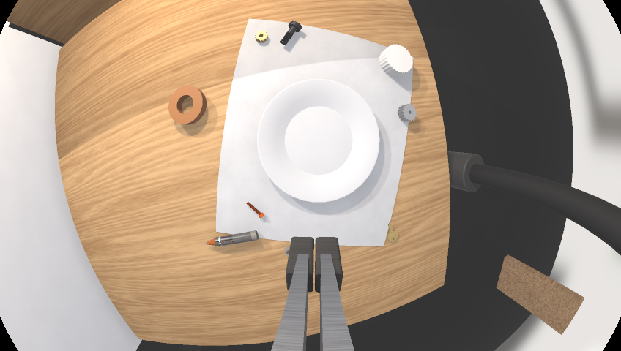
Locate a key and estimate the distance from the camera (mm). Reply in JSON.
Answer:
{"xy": [392, 234], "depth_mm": 391}

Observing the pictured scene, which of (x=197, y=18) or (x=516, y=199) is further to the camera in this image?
(x=516, y=199)

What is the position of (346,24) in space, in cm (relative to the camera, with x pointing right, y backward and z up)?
(6.8, -32.4, 28.3)

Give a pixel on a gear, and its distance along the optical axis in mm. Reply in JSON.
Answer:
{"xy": [407, 112], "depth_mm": 342}

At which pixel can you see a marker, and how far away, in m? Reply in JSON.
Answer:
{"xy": [233, 238], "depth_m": 0.337}

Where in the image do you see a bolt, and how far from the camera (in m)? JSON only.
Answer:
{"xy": [255, 210], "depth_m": 0.345}

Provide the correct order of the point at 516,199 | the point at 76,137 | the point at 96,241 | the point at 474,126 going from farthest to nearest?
the point at 516,199
the point at 474,126
the point at 96,241
the point at 76,137

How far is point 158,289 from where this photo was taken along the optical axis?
1.144ft

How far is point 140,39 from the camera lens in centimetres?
26.9

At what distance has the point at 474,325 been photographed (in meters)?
1.505

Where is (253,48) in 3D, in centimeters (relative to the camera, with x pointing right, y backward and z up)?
(-9.8, -30.9, 21.7)

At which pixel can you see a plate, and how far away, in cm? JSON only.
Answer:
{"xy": [318, 140], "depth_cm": 34.4}

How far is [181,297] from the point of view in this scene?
359 millimetres

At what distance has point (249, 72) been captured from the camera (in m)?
0.316

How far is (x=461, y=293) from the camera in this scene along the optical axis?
1.319 metres

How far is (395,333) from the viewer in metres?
1.266

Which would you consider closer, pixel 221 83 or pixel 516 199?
pixel 221 83

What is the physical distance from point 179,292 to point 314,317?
0.308m

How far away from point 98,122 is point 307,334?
68.0 cm

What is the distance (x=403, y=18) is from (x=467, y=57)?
120.6cm

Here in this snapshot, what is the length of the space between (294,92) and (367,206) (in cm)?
23.7

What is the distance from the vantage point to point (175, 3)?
267mm
